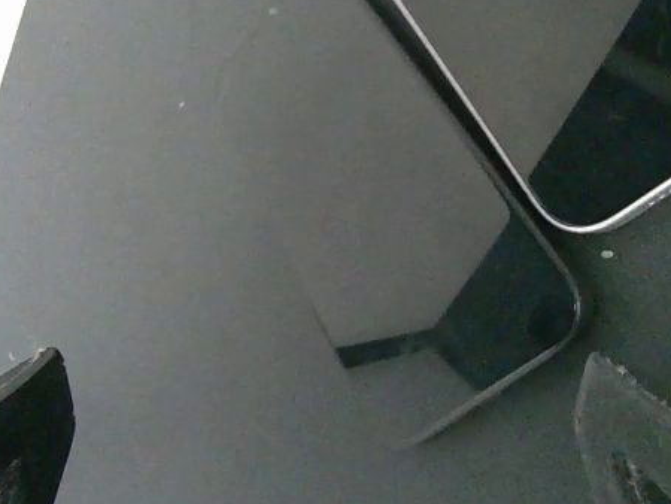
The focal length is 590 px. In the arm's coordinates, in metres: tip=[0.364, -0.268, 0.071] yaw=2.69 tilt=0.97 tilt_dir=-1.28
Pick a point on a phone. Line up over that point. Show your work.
Phone: at (436, 288)
Spot straight below the gripper: (508, 367)
Error right in the picture: about -0.019 m
Error up in the picture: about 0.019 m
Picture right, in the arm's axes = (cos(yaw), sin(yaw)) = (cos(2.69), sin(2.69)) = (-0.900, 0.436)
Picture up, in the arm's axes = (-sin(yaw), cos(yaw)) = (-0.436, -0.900)
Move = error right * picture right + error up * picture up = -0.019 * (-0.900, 0.436) + 0.019 * (-0.436, -0.900) = (0.009, -0.025) m
Goal = tip + move = (0.364, -0.268) + (0.009, -0.025) = (0.373, -0.293) m
Distance to move = sqrt(0.009^2 + (-0.025)^2) = 0.027 m
Lined up before moving (within 0.02 m)? 0.027 >= 0.02, so no
